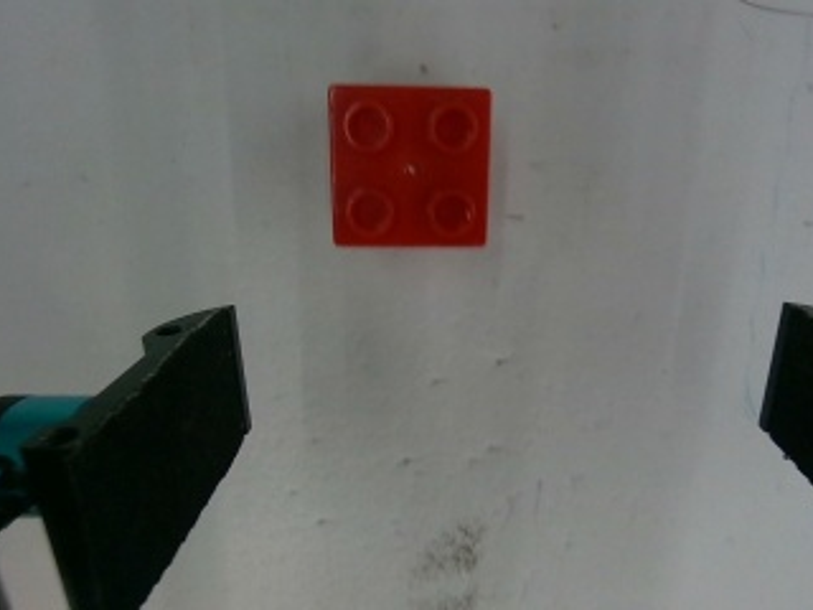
The brick at pixel column 412, row 163 is roughly 3.6cm across.
The estimated depth of the brick at pixel column 412, row 163 from the camera is 12.7cm.
